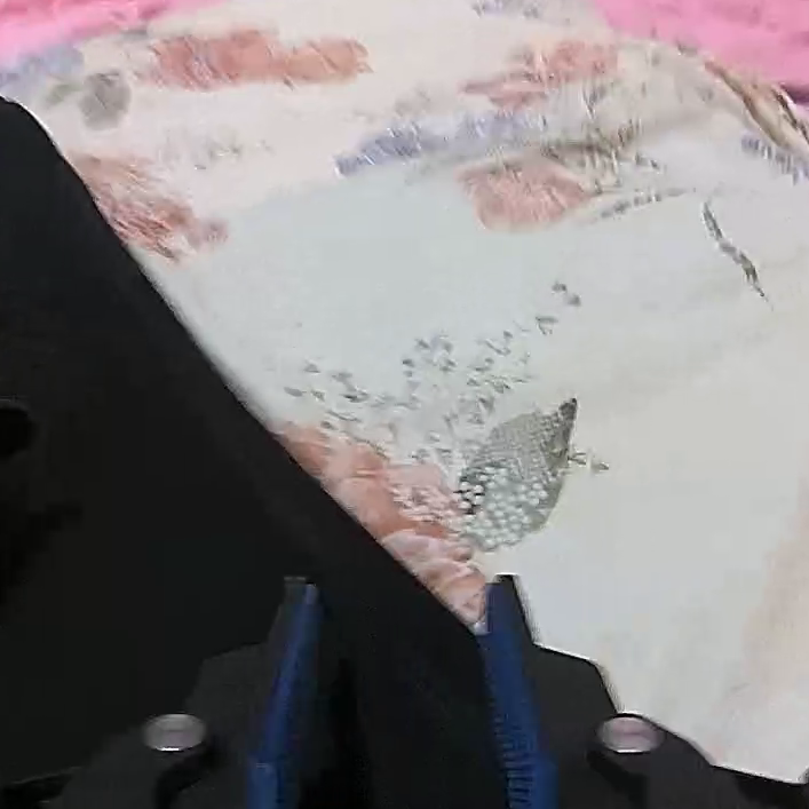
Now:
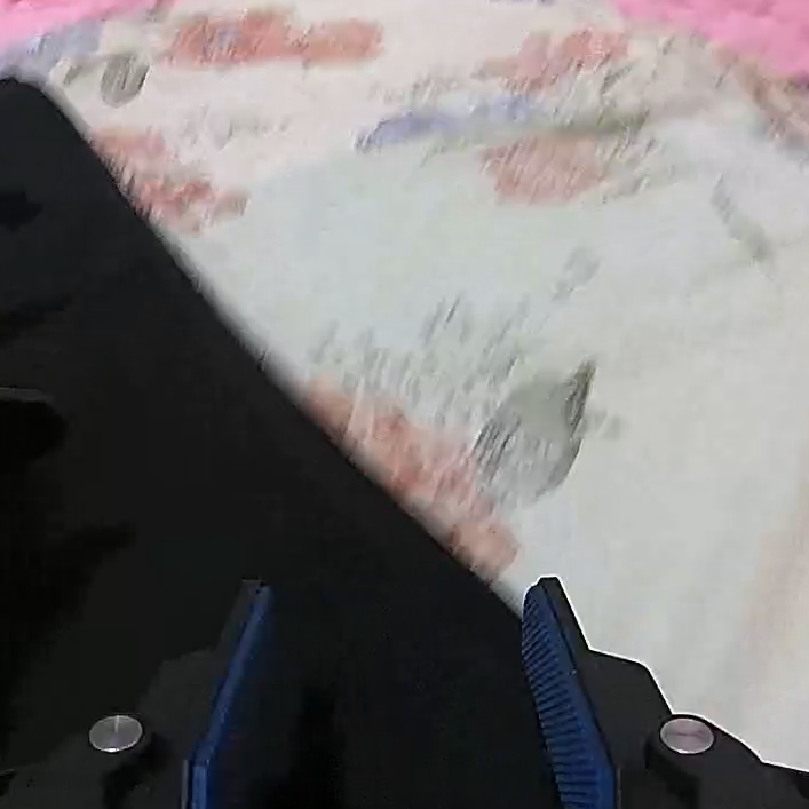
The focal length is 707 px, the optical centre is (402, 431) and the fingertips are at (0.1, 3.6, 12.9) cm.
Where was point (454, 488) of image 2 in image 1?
[436, 530]
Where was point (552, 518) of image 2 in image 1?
[536, 556]
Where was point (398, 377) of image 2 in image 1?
[379, 414]
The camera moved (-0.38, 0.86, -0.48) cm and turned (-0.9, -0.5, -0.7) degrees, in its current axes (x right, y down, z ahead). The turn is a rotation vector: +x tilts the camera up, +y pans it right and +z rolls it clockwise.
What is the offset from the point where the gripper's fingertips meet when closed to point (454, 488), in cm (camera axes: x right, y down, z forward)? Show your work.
In image 1: (436, 530)
Lens distortion: small
Corrected for the turn = (436, 530) rotated by (0.9, 0.5, 0.7) degrees = (441, 519)
Disparity in y = 519 - 488 = 31 px
Pixels from centre = 519 - 431 = 88 px
Depth = (focal length * move down - pixels from centre * move ahead) / disparity = (707 * 0.86 - 88 * (-0.48)) / 31 = (608.02 - (-42.24)) / 31 = 650.26 / 31 = 21.0 cm
Right of the camera = (x - centre x) * depth / focal length = (454 - 402) * 21.0 / 707 = 1.5 cm
Down from the camera = (y - centre y) * depth / focal length = (488 - 431) * 21.0 / 707 = 1.7 cm
Offset = (right, down, depth) - fingertips = (1.5, 1.7, 21.0) - (0.1, 3.6, 12.9) = (1.4, -1.9, 8.1) cm
Between the fingers? no
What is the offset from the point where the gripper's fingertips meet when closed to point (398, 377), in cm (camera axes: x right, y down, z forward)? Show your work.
In image 1: (379, 414)
Lens distortion: small
Corrected for the turn = (379, 414) rotated by (0.9, 0.5, 0.7) degrees = (385, 403)
Disparity in y = 403 - 377 = 26 px
Pixels from centre = 403 - 431 = -28 px
Depth = (focal length * move down - pixels from centre * move ahead) / disparity = (707 * 0.86 - (-28) * (-0.48)) / 26 = (608.02 - 13.44) / 26 = 594.58 / 26 = 22.9 cm
Right of the camera = (x - centre x) * depth / focal length = (398 - 402) * 22.9 / 707 = -0.1 cm
Down from the camera = (y - centre y) * depth / focal length = (377 - 431) * 22.9 / 707 = -1.7 cm
Offset = (right, down, depth) - fingertips = (-0.1, -1.7, 22.9) - (0.1, 3.6, 12.9) = (-0.2, -5.3, 10.0) cm
Between the fingers? no
